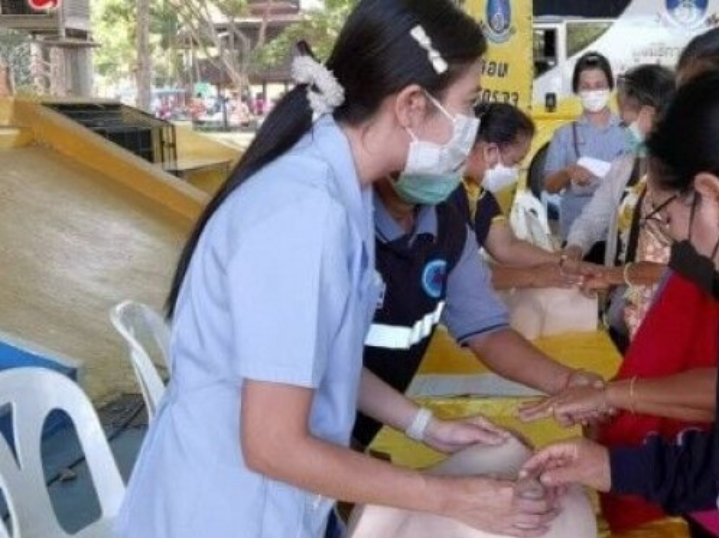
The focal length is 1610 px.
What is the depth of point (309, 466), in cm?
200.8
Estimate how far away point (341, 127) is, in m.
2.124
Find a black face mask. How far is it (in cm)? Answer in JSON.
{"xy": [700, 263], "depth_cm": 209.2}
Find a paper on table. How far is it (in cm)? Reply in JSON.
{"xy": [467, 387], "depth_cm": 362.8}
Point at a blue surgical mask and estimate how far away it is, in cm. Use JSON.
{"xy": [426, 188], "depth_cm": 245.6}
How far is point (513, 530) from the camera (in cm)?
220.3
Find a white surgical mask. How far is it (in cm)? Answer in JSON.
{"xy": [442, 153], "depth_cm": 224.0}
